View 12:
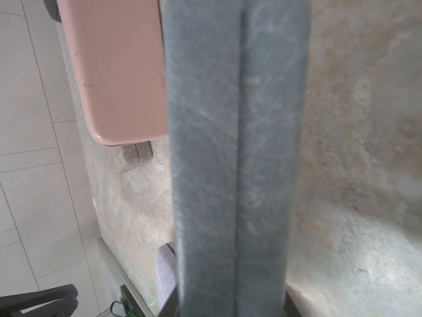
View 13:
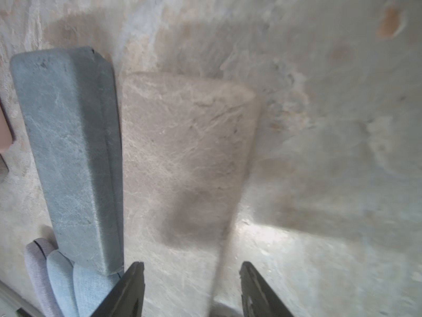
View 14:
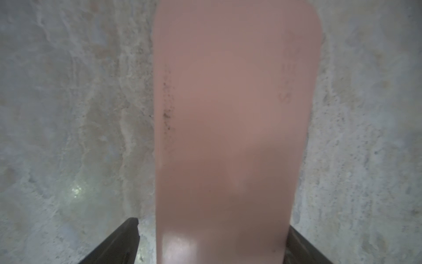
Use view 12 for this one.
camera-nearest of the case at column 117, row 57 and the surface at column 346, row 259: the surface at column 346, row 259
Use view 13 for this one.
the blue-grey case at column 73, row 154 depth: 12 centimetres
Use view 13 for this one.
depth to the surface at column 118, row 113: 13 centimetres
